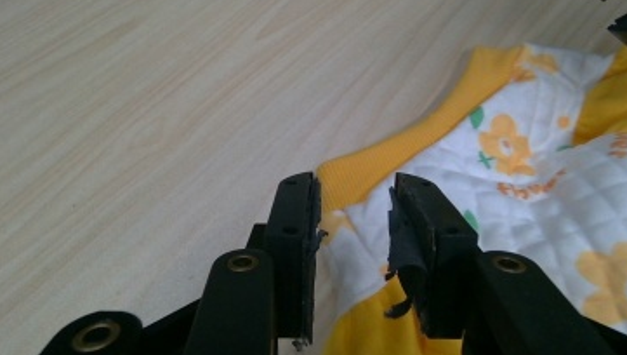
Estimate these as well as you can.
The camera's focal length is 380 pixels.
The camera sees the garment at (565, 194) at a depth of 13.4 cm.
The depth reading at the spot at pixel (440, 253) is 7.4 cm.
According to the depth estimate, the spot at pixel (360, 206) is 15.5 cm from the camera.
